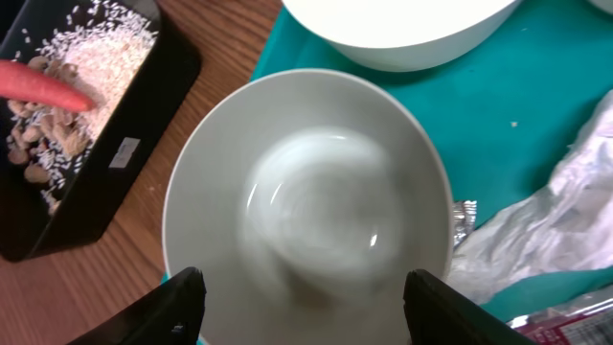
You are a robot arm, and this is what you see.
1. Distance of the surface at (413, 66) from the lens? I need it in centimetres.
14 cm
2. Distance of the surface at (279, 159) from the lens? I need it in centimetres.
17 cm
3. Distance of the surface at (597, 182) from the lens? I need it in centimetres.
10 cm
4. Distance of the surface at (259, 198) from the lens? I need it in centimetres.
17 cm
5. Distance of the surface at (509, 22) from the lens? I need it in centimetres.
15 cm
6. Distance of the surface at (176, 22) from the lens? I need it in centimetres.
23 cm
